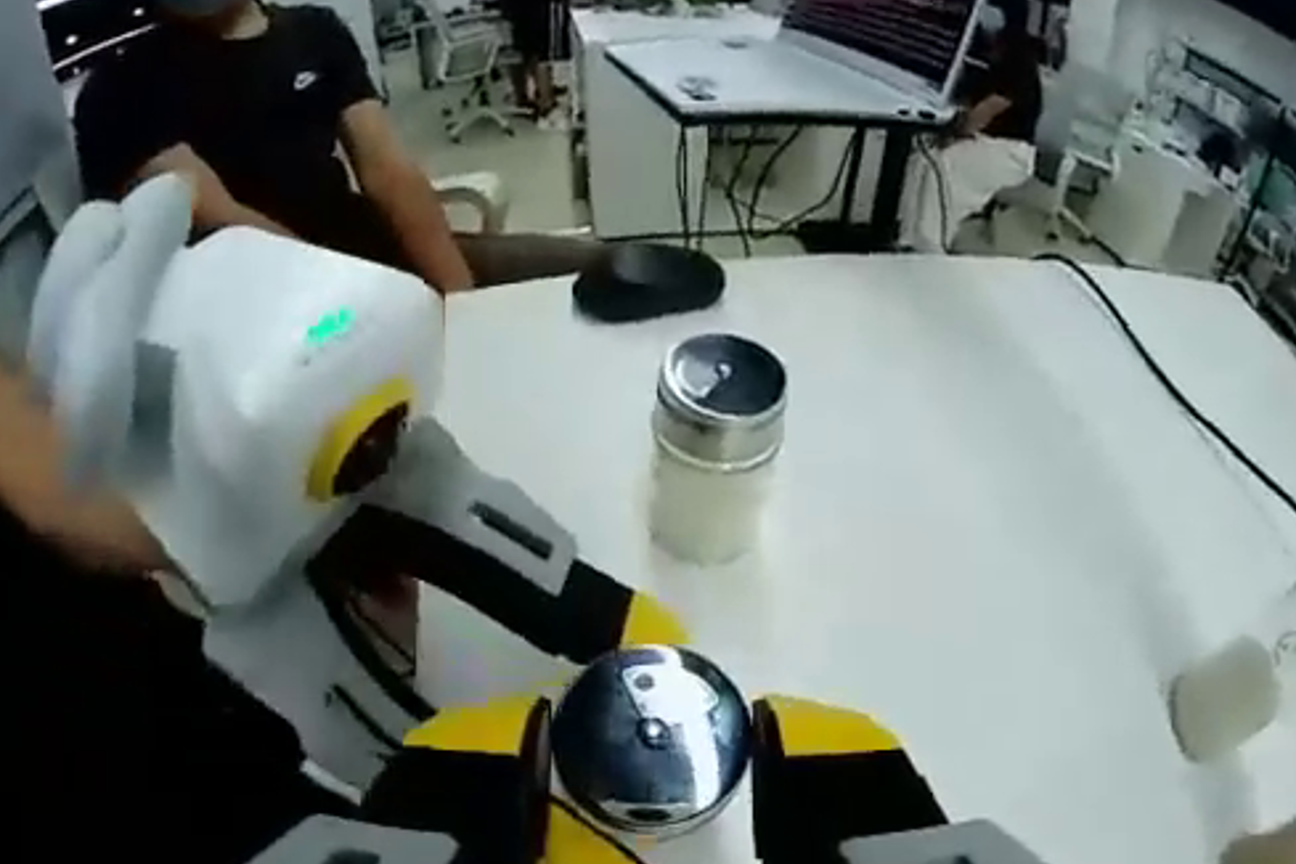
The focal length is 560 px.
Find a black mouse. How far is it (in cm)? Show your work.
Location: (642, 279)
Edge pixels: (576, 282), (724, 282)
Span in the image = 724 - 576 = 148 px
True span ~ 9.9 cm
Distance = focal length * true span / span in the image = 560 * 9.9 / 148 = 37.5 cm
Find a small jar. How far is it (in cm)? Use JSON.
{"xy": [719, 412], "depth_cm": 17.3}
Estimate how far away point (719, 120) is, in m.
0.360
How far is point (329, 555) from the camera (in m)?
0.126
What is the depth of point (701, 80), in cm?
40.3
